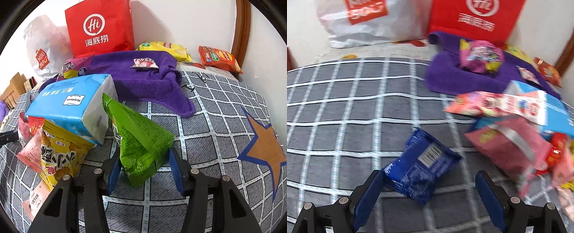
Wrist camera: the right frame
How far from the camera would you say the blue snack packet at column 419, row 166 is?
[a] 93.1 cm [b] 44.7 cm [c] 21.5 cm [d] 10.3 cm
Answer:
d
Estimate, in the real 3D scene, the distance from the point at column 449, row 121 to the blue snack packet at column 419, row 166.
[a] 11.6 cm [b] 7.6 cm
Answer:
b
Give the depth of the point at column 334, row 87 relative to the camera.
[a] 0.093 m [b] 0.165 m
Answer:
b
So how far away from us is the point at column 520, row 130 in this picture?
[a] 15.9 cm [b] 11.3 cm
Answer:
b
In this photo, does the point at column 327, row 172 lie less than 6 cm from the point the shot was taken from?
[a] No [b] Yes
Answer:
a
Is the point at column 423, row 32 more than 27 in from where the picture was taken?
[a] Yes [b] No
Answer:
b
